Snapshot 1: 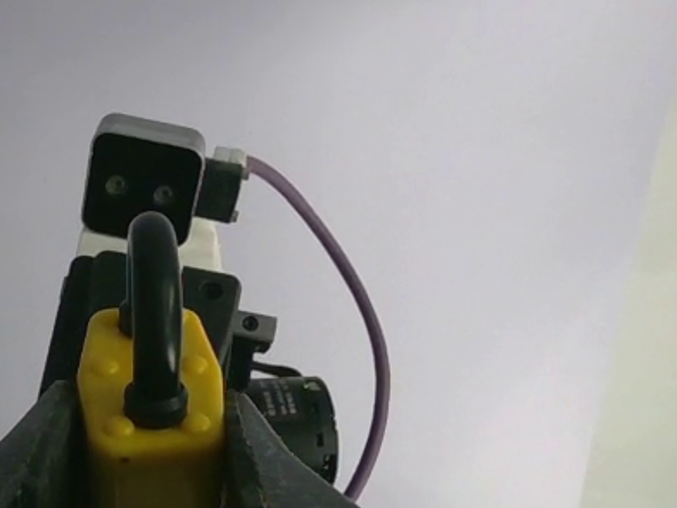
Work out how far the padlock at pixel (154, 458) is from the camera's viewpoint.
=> ~4.6 inches
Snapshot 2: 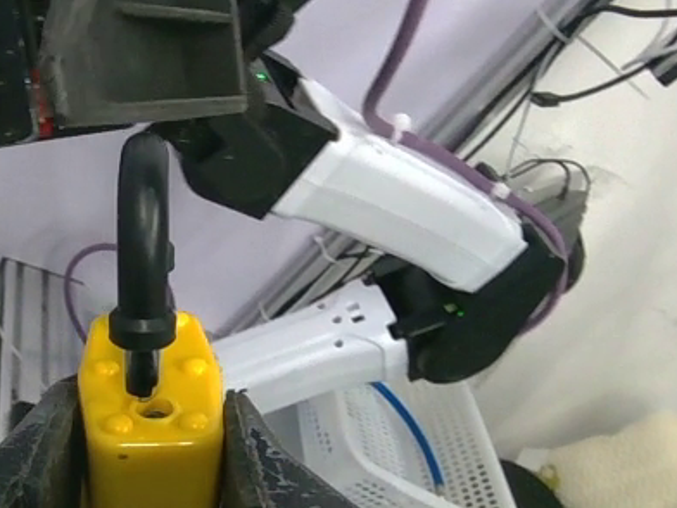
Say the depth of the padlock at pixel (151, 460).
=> ~4.4 inches
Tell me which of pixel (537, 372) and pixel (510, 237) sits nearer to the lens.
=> pixel (510, 237)
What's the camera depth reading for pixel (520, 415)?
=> ~68.1 inches
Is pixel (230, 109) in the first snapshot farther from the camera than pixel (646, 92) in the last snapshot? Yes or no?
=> no
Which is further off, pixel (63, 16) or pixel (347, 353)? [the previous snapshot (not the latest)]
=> pixel (347, 353)
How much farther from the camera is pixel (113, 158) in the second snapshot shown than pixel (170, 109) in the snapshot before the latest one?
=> 3.6 inches
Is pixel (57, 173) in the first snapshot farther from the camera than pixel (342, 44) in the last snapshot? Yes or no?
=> no
